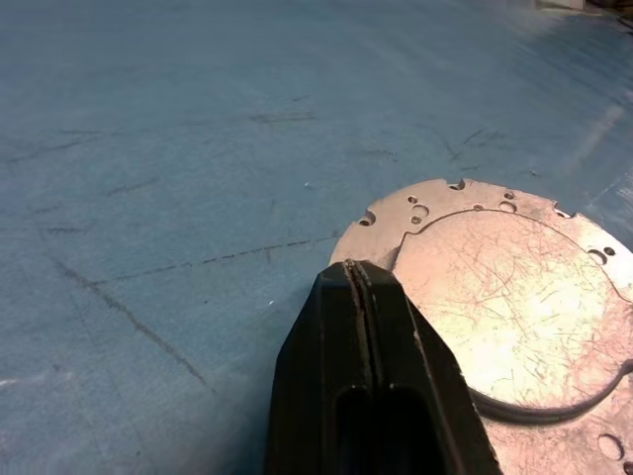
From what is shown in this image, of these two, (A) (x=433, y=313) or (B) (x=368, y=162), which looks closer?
(A) (x=433, y=313)

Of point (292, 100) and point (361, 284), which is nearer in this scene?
point (361, 284)

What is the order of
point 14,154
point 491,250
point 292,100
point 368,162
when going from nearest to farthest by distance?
point 491,250 → point 14,154 → point 368,162 → point 292,100

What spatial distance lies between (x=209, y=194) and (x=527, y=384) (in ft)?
0.42

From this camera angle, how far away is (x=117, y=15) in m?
0.24

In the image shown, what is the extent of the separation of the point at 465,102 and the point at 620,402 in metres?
0.27

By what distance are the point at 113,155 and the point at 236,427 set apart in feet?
0.39

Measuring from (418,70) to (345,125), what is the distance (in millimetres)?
144

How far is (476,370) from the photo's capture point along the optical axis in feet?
0.30

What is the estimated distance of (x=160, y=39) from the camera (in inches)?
9.39

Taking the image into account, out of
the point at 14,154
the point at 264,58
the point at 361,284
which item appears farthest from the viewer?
the point at 264,58

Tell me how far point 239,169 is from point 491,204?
0.11m

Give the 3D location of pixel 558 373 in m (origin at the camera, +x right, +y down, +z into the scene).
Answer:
(0.059, 0.032, 0.094)

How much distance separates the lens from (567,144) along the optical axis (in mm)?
313

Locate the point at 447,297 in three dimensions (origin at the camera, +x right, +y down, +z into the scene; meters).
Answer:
(0.035, 0.015, 0.104)

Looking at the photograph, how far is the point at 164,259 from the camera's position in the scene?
133mm

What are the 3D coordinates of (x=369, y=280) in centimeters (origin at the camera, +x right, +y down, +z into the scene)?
(1.1, 0.8, 8.2)

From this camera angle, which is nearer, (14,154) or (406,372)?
(406,372)

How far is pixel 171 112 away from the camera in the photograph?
191 mm

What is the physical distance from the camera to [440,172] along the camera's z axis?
0.22 m

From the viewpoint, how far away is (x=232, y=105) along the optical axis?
0.21m

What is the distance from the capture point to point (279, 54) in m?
0.27

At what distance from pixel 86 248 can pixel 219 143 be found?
0.08 meters
